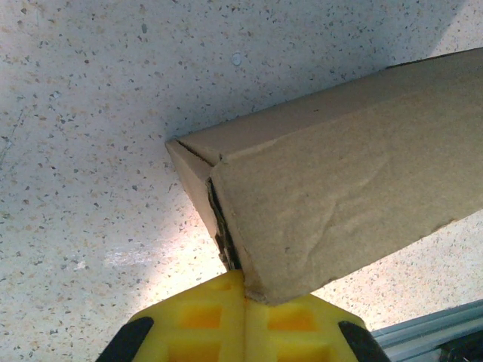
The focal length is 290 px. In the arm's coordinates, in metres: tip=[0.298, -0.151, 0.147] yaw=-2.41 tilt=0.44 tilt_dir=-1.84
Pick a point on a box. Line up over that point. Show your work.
Box: at (309, 188)
Where the gripper would land: (177, 186)
Gap right in the image ≈ 0.018 m
Gap up in the image ≈ 0.032 m
Image right, in the arm's axes = (cos(yaw), sin(yaw)) = (cos(-2.41), sin(-2.41)) = (-0.744, -0.668)
Image up, in the arm's axes = (-sin(yaw), cos(yaw)) = (0.668, -0.744)
Move = gap right * image right + gap up * image up = 0.018 * (-0.744, -0.668) + 0.032 * (0.668, -0.744) = (0.008, -0.036) m
Target = tip + move = (0.298, -0.151) + (0.008, -0.036) = (0.306, -0.187) m
Length of the move = sqrt(0.008^2 + (-0.036)^2) = 0.037 m
Lined up already (within 0.02 m)? 0.037 >= 0.02, so no
